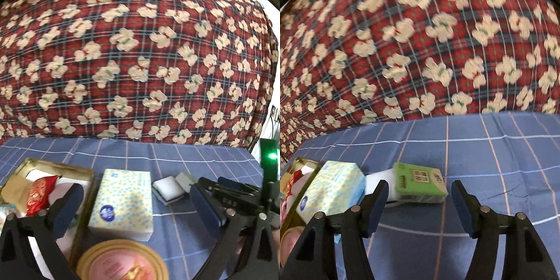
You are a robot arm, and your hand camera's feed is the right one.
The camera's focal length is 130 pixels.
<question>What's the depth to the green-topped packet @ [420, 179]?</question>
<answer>Somewhere near 16.0cm.</answer>
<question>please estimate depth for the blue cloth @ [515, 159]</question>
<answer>Approximately 19.0cm.</answer>
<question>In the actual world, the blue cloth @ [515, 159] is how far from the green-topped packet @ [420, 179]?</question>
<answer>Close to 17.2cm.</answer>
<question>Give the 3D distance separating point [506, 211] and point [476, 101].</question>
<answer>Somewhere around 28.0cm.</answer>
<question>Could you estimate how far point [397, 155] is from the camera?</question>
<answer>26.7cm, roughly.</answer>
